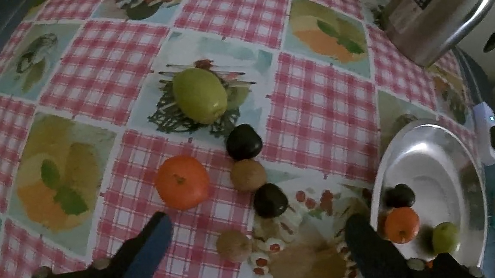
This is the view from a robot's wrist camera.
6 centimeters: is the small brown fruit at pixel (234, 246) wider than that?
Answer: nope
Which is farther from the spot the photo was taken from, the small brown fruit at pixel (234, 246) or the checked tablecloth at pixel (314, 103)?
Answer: the checked tablecloth
